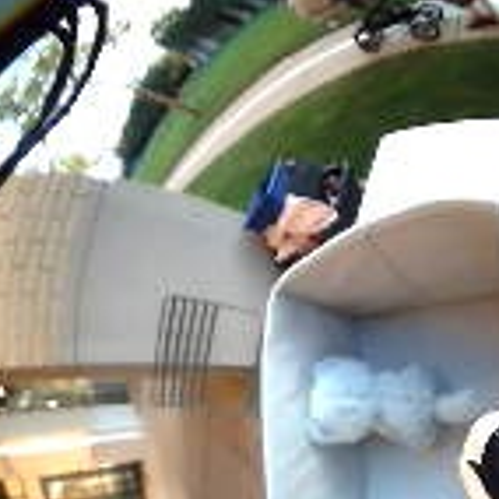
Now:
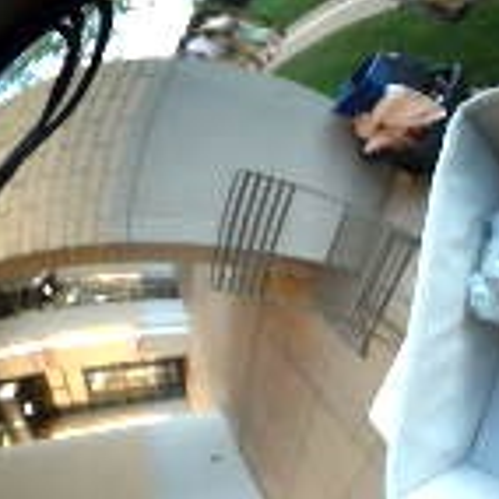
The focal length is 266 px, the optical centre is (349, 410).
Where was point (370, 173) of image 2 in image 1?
hidden
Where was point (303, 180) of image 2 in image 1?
[225, 297]
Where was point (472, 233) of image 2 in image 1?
[301, 384]
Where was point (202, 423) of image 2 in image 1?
out of view
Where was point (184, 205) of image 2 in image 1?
[124, 328]
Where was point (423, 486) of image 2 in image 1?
out of view
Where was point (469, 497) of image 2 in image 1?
out of view
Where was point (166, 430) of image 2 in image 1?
out of view
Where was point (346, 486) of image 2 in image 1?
out of view
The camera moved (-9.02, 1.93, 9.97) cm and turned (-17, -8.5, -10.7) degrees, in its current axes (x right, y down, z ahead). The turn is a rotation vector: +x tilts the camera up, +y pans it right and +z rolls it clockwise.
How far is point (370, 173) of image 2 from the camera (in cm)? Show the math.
In image 1: hidden, so can't triangulate
Depth by eye ~ 104.4 cm
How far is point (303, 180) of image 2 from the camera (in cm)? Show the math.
In image 1: (225, 297)
Lens distortion: too large to triangulate
Depth by eye ~ 93.0 cm
